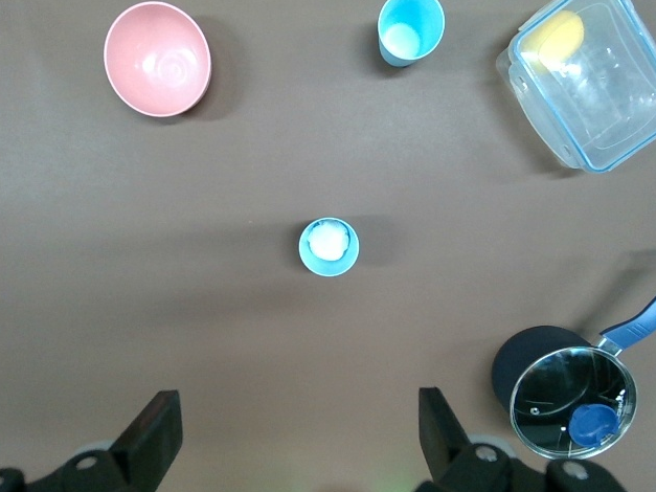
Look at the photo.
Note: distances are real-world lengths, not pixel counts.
Now find how far pixel (410, 404) is from pixel (62, 121). Reply in plain English.
Pixel (62, 121) and pixel (410, 404) are 67.6 cm apart.
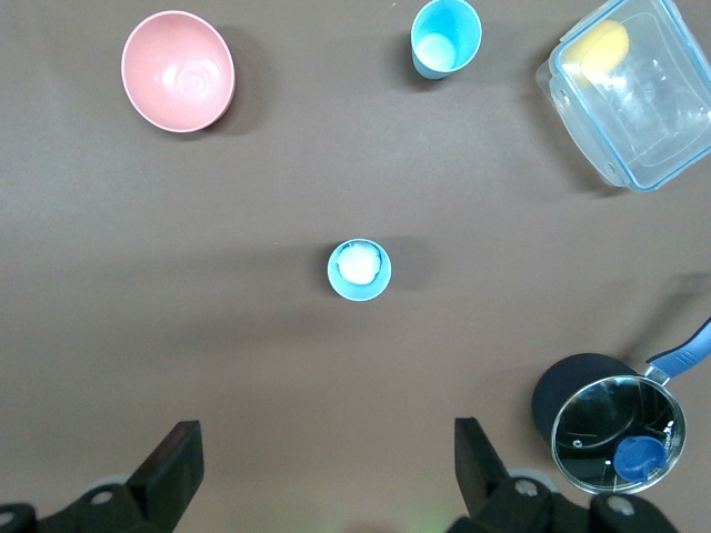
Now find how far pixel (541, 257) is from pixel (396, 370). Reply in plain English.
Pixel (396, 370) and pixel (541, 257) are 26.0 cm apart.
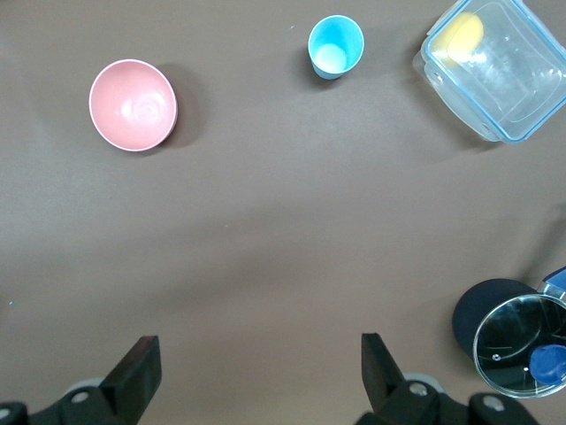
Now find how far pixel (515, 392) is from pixel (527, 281). Reply in plain English.
Pixel (527, 281) and pixel (515, 392) are 18.4 cm apart.
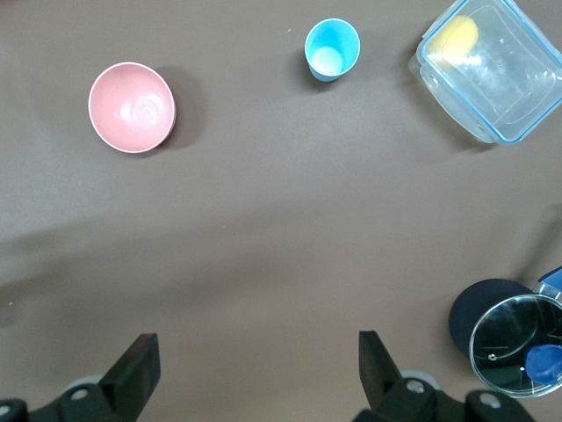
Now find how far pixel (74, 56) is from pixel (270, 71). Reply in plain English.
Pixel (270, 71) and pixel (74, 56) are 33.1 cm apart.
